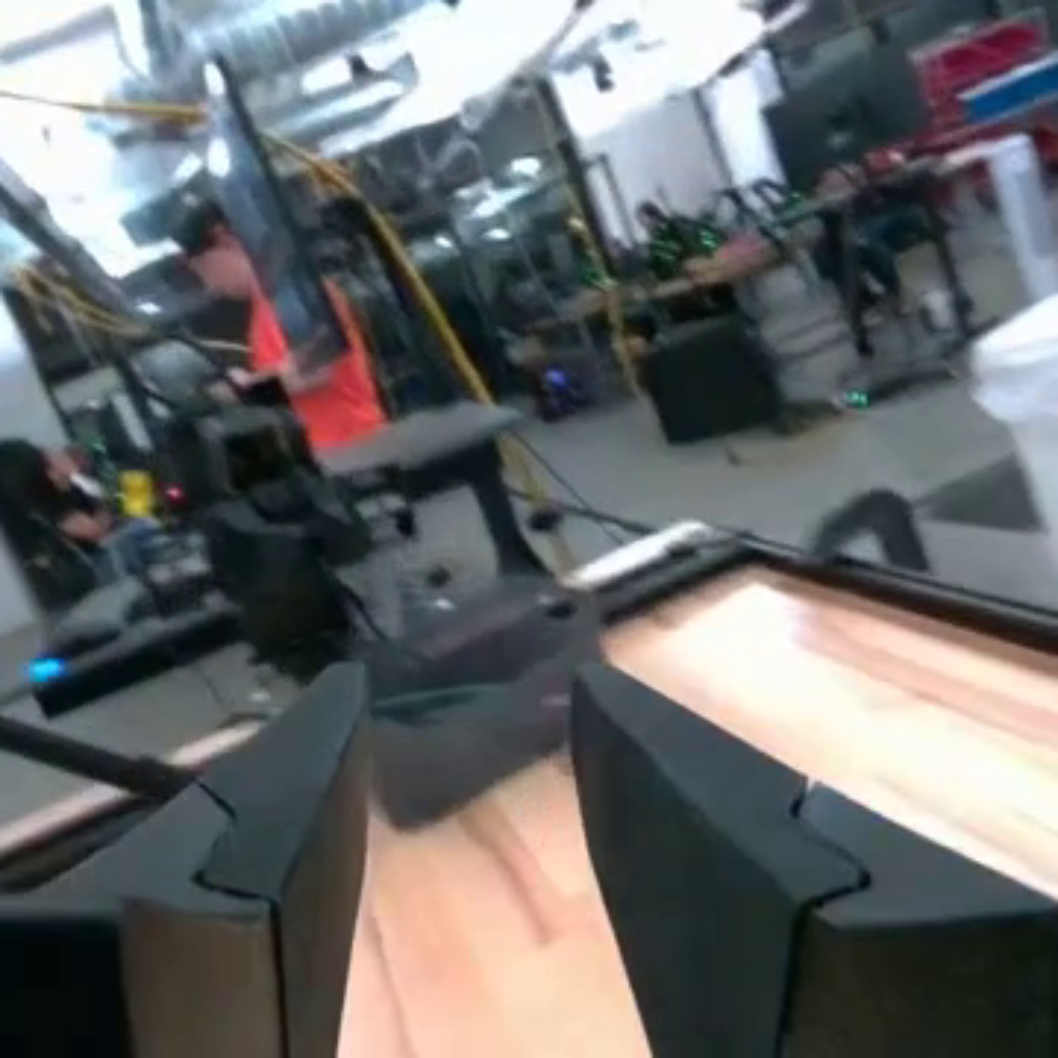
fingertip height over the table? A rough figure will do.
252 millimeters.
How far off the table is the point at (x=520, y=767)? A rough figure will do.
0 millimeters.
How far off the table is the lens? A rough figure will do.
294 millimeters.
